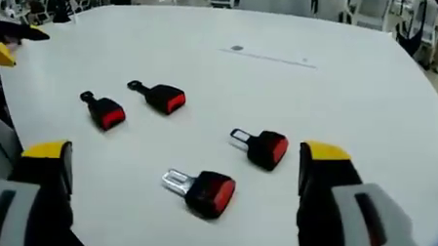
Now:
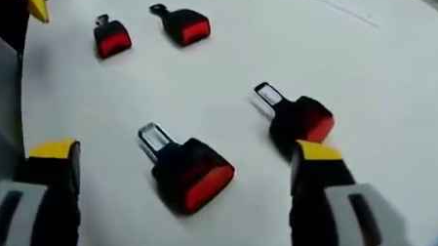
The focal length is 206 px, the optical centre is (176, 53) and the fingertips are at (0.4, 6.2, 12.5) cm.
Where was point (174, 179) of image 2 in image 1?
[200, 197]
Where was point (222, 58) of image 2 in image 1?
[199, 118]
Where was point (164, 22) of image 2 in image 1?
[146, 97]
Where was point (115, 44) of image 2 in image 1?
[113, 118]
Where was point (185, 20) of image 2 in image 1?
[165, 94]
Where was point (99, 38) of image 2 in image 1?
[98, 114]
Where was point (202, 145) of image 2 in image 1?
[212, 173]
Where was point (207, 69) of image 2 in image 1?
[191, 128]
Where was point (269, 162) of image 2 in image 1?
[254, 176]
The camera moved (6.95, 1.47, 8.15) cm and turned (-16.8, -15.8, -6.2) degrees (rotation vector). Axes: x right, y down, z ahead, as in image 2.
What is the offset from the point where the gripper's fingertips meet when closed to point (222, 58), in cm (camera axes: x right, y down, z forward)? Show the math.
Match in image 1: (199, 118)
Lens distortion: small
With the camera's turn undone = (199, 118) rotated by (16.8, 15.8, 6.2) degrees = (253, 63)
Parallax in x = 253 − 222 = 31 px
Pixels from centre = 253 − 176 = 77 px
Depth = (focal length × move right − pixels from centre × move ahead) / parallax = (206 × 6.95 − 77 × 8.15) / 31 = (1431.7 − 627.55) / 31 = 804.15 / 31 = 25.9 cm
Right of the camera = (x − centre x) × depth / focal length = (222 − 176) × 25.9 / 206 = 5.8 cm
Down from the camera = (y − centre y) × depth / focal length = (58 − 53) × 25.9 / 206 = 0.6 cm
Offset = (right, down, depth) − fingertips = (5.8, 0.6, 25.9) − (0.4, 6.2, 12.5) = (5.4, -5.6, 13.4) cm
Between the fingers? no
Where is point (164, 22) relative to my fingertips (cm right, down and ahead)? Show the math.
Match in image 1: (146, 97)
Lens distortion: small
With the camera's turn undone = (146, 97) rotated by (16.8, 15.8, 6.2) degrees = (202, 35)
Parallax in x = 202 − 164 = 38 px
Pixels from centre = 202 − 176 = 26 px
Depth = (focal length × move right − pixels from centre × move ahead) / parallax = (206 × 6.95 − 26 × 8.15) / 38 = (1431.7 − 211.9) / 38 = 1219.8 / 38 = 32.1 cm
Right of the camera = (x − centre x) × depth / focal length = (164 − 176) × 32.1 / 206 = -1.9 cm
Down from the camera = (y − centre y) × depth / focal length = (22 − 53) × 32.1 / 206 = -4.8 cm
Offset = (right, down, depth) − fingertips = (-1.9, -4.8, 32.1) − (0.4, 6.2, 12.5) = (-2.3, -11.0, 19.6) cm
Between the fingers? no
